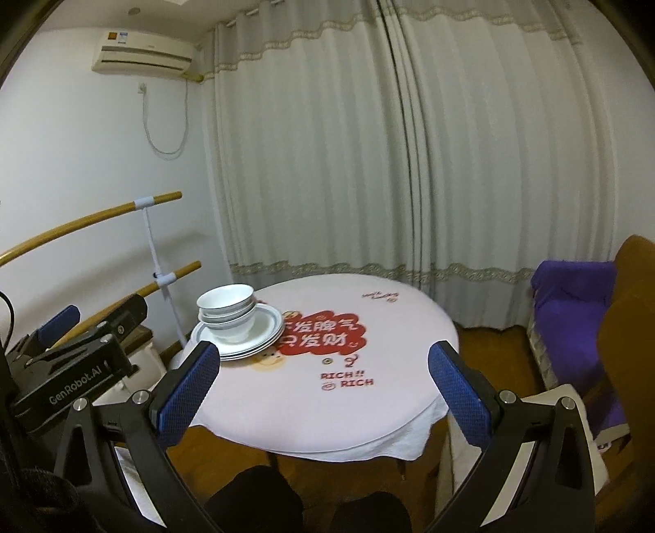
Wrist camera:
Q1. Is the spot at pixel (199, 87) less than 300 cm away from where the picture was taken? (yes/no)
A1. Yes

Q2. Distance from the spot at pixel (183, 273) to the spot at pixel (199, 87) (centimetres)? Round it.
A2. Looks like 163 cm.

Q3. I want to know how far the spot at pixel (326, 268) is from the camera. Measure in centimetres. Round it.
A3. That's 164 cm.

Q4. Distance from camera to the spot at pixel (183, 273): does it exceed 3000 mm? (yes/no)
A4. No

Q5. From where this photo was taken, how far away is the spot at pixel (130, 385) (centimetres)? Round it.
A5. Depth: 94 cm.

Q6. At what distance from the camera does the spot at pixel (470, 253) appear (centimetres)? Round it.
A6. It's 124 cm away.

